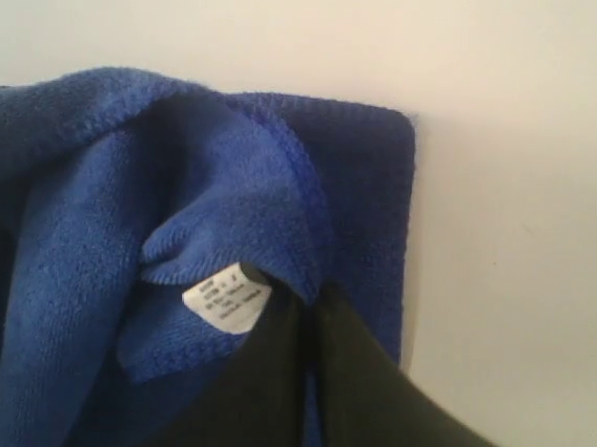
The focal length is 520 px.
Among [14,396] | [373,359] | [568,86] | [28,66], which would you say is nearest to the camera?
[373,359]

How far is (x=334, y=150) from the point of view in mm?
163

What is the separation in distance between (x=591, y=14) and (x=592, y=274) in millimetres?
84

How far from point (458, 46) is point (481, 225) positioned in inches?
2.41

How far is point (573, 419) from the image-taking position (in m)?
0.158

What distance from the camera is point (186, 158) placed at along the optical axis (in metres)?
0.151

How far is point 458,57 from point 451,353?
0.098 metres

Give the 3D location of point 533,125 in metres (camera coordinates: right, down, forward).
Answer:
(0.076, -0.032, 0.167)

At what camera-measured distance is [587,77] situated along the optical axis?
0.541ft

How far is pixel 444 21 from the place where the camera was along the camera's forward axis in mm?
177

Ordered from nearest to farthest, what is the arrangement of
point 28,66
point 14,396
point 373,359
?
1. point 373,359
2. point 14,396
3. point 28,66

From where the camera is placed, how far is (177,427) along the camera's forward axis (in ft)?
0.231

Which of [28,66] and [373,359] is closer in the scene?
[373,359]

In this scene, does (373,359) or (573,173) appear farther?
(573,173)

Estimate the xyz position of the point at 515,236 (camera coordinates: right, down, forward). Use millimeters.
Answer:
(69, 4, 165)

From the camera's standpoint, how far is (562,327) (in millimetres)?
160

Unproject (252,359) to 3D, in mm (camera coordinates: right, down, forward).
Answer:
(-8, 23, 89)

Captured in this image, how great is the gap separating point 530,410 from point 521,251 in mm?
48

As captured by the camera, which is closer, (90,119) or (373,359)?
(373,359)

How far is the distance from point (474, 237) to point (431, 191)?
0.020 m

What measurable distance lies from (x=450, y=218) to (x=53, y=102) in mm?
123

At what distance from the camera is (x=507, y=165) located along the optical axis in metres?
0.168

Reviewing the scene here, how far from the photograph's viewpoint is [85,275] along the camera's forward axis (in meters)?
0.135
